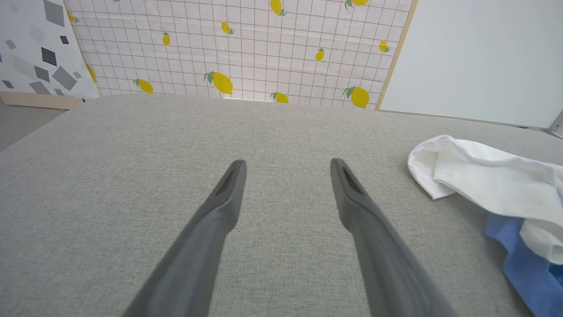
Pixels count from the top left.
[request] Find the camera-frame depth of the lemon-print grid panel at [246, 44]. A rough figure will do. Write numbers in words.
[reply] thirty-two inches
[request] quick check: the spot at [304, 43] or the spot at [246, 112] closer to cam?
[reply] the spot at [246, 112]
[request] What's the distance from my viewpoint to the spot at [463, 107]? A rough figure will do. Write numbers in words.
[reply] forty-four inches
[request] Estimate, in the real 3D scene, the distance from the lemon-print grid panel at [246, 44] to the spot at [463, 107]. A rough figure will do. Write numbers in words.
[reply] forty-six inches
